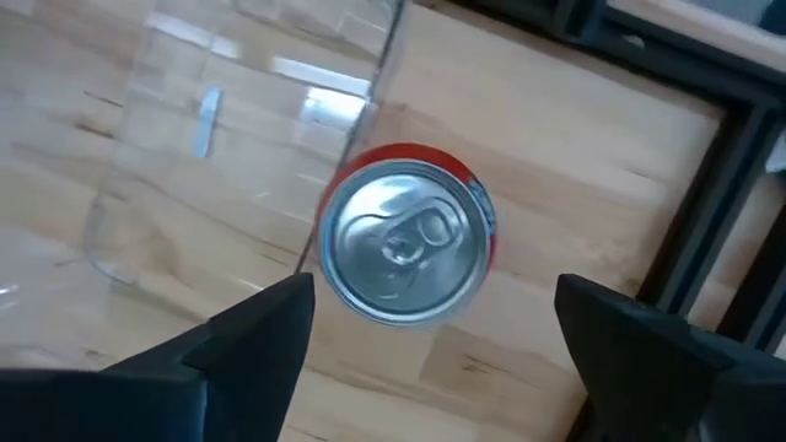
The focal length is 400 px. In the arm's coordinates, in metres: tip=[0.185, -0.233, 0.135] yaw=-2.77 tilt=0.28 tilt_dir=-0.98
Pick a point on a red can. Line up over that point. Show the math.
Red can: pixel (408, 231)
Where the gripper would land: (434, 273)
Gap right in the picture ≈ -0.009 m
Gap up in the picture ≈ 0.014 m
Picture right, in the arm's axes = (cos(yaw), sin(yaw)) = (cos(-2.77), sin(-2.77)) = (-0.932, -0.363)
Picture up, in the arm's axes = (-sin(yaw), cos(yaw)) = (0.363, -0.932)
Move = gap right * picture right + gap up * picture up = -0.009 * (-0.932, -0.363) + 0.014 * (0.363, -0.932) = (0.013, -0.010) m
Goal = tip + move = (0.185, -0.233) + (0.013, -0.010) = (0.198, -0.243) m
Distance to move = sqrt(0.013^2 + (-0.010)^2) = 0.016 m
Already lined up (within 0.02 m)? 0.016 < 0.02, so yes
